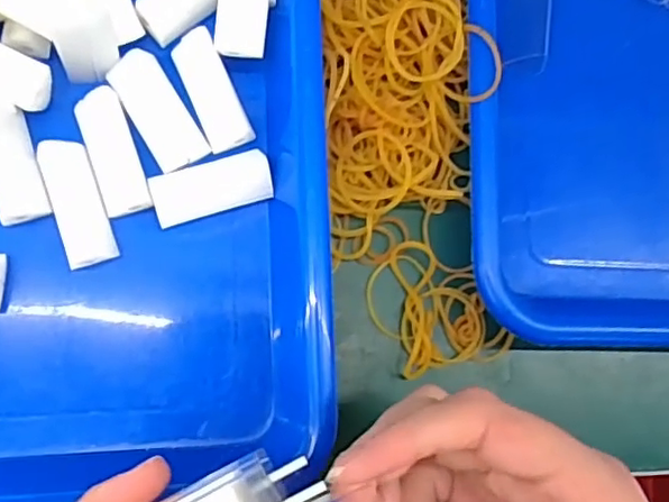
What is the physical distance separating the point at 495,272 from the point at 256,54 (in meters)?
0.126

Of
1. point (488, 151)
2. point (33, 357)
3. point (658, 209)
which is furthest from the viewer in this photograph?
point (658, 209)

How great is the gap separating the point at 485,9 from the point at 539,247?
102 millimetres

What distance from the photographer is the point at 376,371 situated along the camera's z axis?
26.8 centimetres

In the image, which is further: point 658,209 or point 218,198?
point 658,209

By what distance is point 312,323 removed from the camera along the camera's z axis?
23.3 centimetres

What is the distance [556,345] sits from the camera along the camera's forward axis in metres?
0.256

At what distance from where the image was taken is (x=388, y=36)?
0.263 metres

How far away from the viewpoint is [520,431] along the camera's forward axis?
18.1cm

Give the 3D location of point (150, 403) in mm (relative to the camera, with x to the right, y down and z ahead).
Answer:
(-68, 57, 240)

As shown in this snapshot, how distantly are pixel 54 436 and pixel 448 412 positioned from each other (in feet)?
0.466

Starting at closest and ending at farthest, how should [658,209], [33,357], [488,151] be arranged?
1. [33,357]
2. [488,151]
3. [658,209]

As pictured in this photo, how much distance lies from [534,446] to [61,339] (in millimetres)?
165

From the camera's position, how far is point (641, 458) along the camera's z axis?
28.4 cm

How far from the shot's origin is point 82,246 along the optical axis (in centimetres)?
23.5

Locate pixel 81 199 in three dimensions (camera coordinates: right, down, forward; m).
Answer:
(-0.094, -0.019, 0.239)

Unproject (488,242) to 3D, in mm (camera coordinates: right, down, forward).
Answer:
(60, -4, 257)

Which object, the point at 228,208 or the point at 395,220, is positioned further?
the point at 395,220

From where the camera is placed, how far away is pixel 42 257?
0.238 meters

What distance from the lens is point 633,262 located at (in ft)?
0.961

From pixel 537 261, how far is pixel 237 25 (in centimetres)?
15.9

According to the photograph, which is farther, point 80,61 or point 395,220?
point 395,220

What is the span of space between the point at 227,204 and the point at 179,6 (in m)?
0.083
